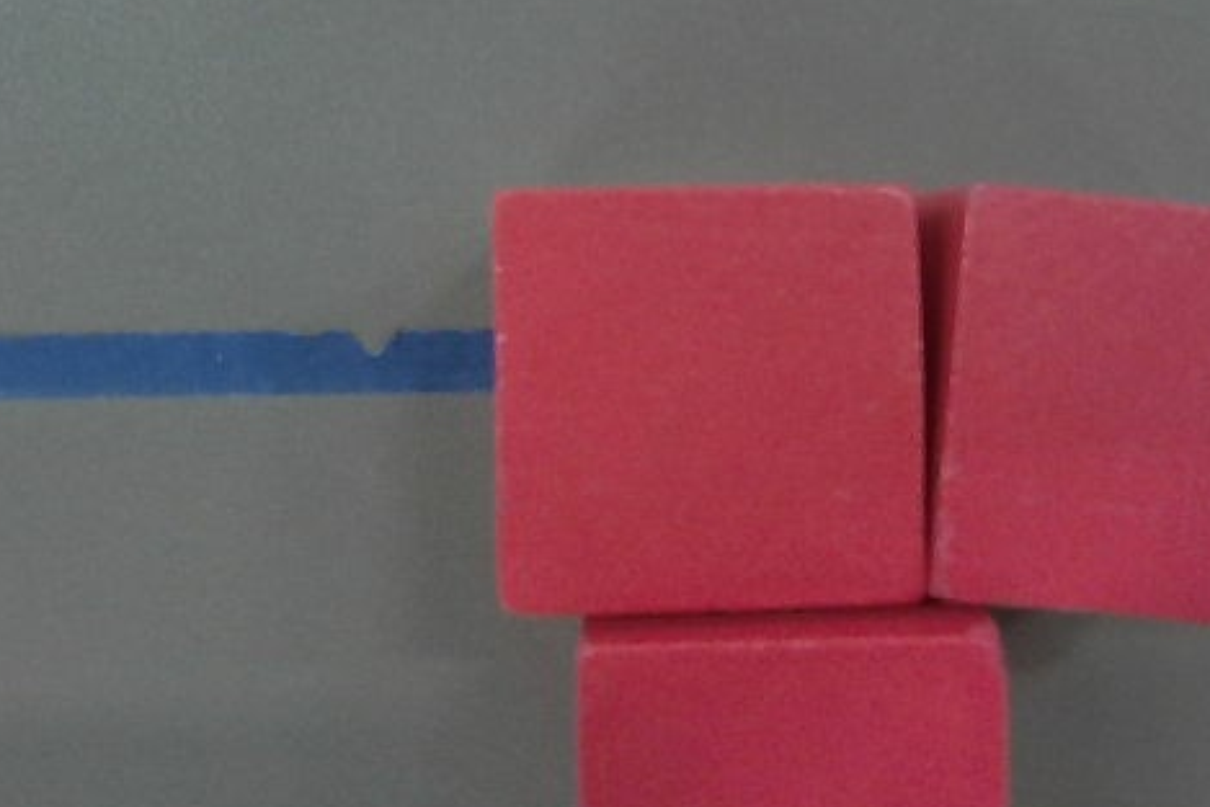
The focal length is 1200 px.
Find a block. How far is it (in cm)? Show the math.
Position in the image: (710, 375)
Opposite edges: (495, 404), (921, 396)
Size in the image = √((921 - 495)² + (404 - 396)²) = 426 px
True size ≈ 5.1 cm
Distance from the camera = focal length × true size / size in the image = 1200 × 5.1 / 426 = 14.4 cm
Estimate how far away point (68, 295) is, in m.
0.187
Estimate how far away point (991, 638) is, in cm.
13.9
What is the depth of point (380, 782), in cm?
18.8
